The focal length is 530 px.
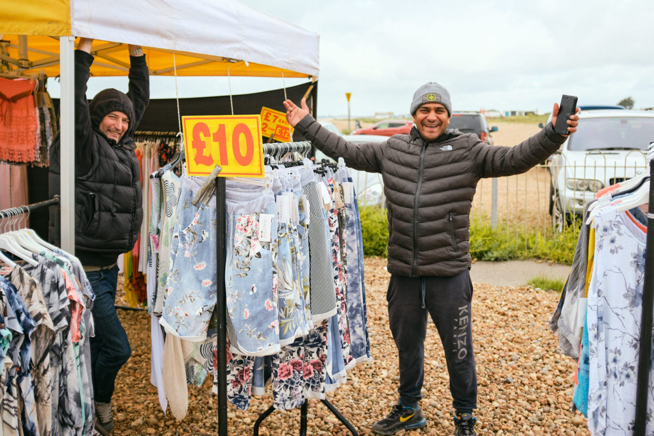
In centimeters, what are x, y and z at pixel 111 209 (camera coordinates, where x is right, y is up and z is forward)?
(-129, 5, 318)

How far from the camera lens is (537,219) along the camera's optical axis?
27.9 feet

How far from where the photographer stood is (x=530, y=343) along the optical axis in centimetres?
479

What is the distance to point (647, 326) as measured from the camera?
6.98 ft

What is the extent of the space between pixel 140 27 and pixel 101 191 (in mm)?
971

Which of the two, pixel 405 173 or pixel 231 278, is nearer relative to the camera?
pixel 231 278

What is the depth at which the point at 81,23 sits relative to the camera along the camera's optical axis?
2.48 m

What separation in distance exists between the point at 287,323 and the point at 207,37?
6.17 feet

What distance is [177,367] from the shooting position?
2.78 m

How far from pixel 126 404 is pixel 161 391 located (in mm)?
1077

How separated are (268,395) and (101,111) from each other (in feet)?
7.52

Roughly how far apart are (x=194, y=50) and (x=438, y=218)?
1.74 metres

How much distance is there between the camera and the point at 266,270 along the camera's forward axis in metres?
2.30

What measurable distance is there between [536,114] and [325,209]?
59.7 meters

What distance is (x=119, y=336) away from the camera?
3.21m

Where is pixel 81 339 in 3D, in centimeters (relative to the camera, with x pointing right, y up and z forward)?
(-116, -57, 252)

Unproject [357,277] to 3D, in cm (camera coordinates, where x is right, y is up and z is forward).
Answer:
(19, -36, 322)

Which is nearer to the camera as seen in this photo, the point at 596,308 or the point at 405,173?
the point at 596,308

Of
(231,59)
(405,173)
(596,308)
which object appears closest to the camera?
(596,308)

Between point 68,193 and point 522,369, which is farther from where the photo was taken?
point 522,369

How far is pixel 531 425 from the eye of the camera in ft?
11.6

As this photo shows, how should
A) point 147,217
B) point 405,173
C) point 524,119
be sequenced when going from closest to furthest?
point 405,173 → point 147,217 → point 524,119

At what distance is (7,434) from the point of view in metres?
2.16
